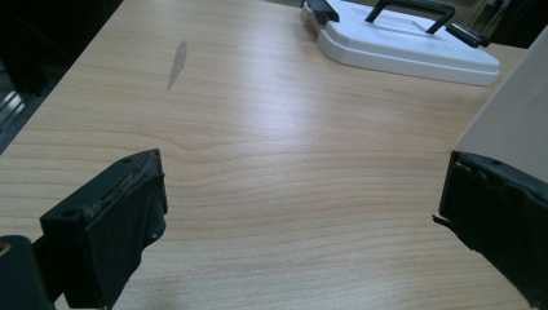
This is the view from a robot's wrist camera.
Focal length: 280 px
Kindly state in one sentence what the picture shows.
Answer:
The picture shows the dark fingers of a gripper over a mostly clear wood-grain table, with a white, black-handled object near the far edge.
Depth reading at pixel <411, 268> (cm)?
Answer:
16.6
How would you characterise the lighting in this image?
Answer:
The lighting is rather dim and uneven, with a soft bright sheen on part of the tabletop.
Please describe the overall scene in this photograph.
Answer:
The photograph shows a light wood-grain tabletop with a grey mark on its surface, framed by two dark gripper fingers at the left and right. Towards the back of the table is a white lid-like object with a black handle and black clips. A pale, flat surface is partly visible at the right edge, and the area beyond the table is dark.
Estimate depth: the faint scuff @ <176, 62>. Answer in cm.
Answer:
29.1
